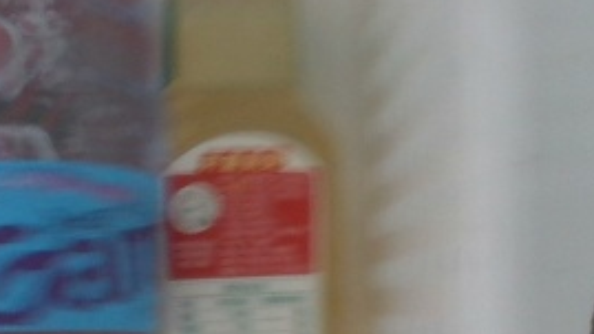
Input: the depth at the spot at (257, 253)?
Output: 25.8 cm
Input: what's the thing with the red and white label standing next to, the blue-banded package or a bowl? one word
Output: package
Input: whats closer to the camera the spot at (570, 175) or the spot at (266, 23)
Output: the spot at (266, 23)
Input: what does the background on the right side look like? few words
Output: plain whitish surface, blurry
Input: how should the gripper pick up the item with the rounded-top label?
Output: Grip it gently around the body and keep it upright in case it holds liquid.
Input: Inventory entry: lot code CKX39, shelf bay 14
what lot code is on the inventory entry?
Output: CKX39
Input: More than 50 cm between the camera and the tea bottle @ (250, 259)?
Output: no
